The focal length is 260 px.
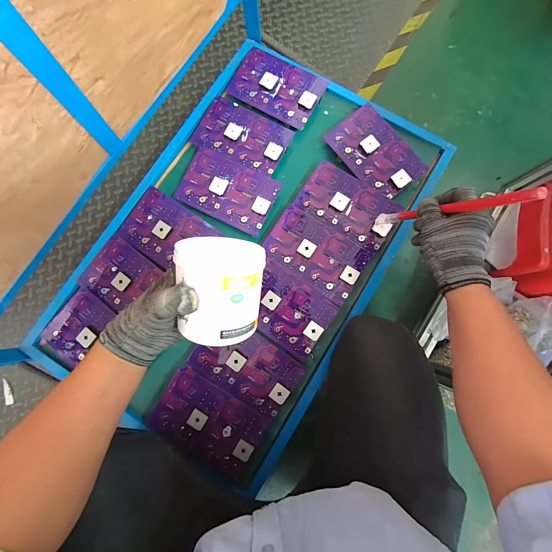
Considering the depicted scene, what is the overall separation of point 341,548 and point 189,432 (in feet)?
1.069

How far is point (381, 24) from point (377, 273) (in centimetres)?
95.8

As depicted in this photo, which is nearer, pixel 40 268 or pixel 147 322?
pixel 147 322

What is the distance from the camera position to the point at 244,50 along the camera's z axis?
610mm

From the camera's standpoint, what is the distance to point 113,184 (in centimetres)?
82.1

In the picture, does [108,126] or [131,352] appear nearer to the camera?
[131,352]

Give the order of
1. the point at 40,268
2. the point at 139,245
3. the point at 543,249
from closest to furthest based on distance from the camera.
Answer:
1. the point at 139,245
2. the point at 543,249
3. the point at 40,268

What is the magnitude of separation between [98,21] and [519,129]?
1117 mm

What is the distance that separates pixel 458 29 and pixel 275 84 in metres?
0.818

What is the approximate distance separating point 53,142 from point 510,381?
605mm

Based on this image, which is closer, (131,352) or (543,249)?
(131,352)

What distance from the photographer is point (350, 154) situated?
1.818ft

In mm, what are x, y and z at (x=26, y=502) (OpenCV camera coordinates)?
(-213, 193, 218)

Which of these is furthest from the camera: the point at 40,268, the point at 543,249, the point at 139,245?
the point at 40,268

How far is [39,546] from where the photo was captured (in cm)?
22.7

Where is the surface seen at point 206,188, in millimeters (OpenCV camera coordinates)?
(-148, -187, 544)

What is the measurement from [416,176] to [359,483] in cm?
55.3

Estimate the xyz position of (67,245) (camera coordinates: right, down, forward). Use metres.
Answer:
(-0.634, -0.094, 0.778)

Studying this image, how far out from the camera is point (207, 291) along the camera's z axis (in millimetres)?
247

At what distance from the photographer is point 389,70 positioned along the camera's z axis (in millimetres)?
868

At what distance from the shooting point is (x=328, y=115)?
23.30 inches

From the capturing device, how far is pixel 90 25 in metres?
0.298

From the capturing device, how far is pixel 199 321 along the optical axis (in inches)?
10.15
